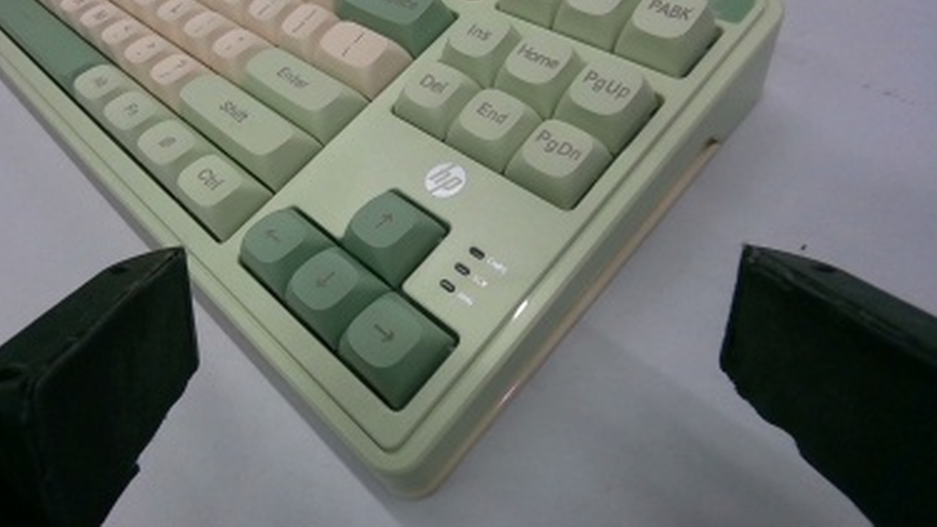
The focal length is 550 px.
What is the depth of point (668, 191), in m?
0.137
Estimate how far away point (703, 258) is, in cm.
13.5
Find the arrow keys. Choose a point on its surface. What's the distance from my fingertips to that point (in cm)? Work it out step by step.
Where the fingertips would meet: at (449, 258), depth ≈ 11.2 cm
Arrow keys: at (346, 275), depth ≈ 11.8 cm
Forward = object depth − fingertip depth = 11.8 − 11.2 = 0.6 cm
Right of the fingertips ≈ -2.2 cm
Down from the fingertips ≈ 0.4 cm
Total distance = √(forward² + right² + down²) = √(0.6² + (-2.2)² + 0.4²) = 2.3 cm
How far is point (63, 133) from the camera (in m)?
0.178
